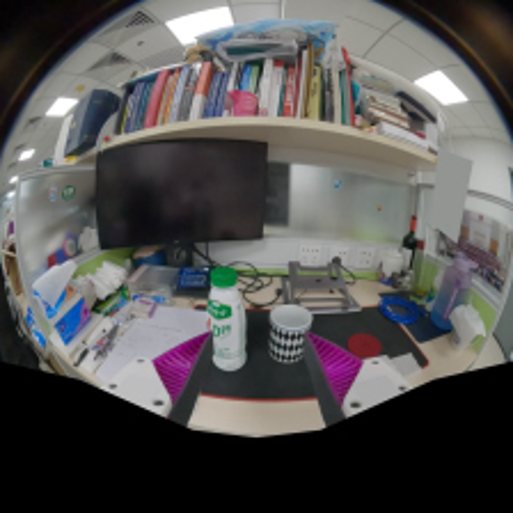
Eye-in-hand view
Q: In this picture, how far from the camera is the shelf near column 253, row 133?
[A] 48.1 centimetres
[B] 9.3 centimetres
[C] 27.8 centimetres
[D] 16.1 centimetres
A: [A]
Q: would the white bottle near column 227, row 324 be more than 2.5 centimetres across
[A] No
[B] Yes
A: [B]
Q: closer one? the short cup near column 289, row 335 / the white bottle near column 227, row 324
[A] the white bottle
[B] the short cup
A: [A]
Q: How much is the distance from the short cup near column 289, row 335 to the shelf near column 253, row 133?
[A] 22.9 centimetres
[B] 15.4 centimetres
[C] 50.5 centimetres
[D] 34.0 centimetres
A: [C]
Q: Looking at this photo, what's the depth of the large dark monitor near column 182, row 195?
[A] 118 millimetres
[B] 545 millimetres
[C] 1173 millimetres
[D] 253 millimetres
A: [B]
